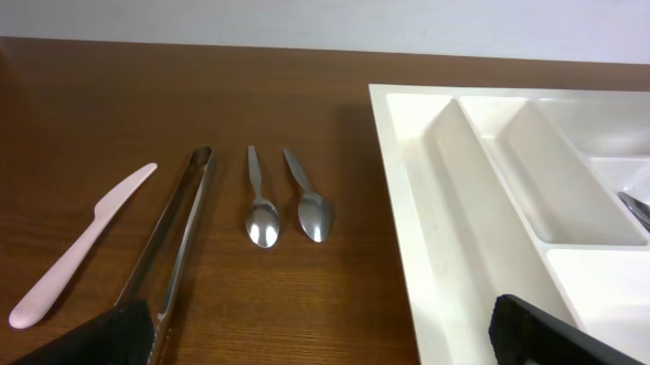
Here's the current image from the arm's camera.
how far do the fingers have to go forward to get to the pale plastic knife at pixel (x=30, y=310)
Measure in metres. approximately 0.105 metres
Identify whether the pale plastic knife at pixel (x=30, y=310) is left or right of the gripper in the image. left
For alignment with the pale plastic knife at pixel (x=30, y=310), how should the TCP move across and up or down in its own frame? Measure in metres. left by 0.196 metres and down by 0.104 metres
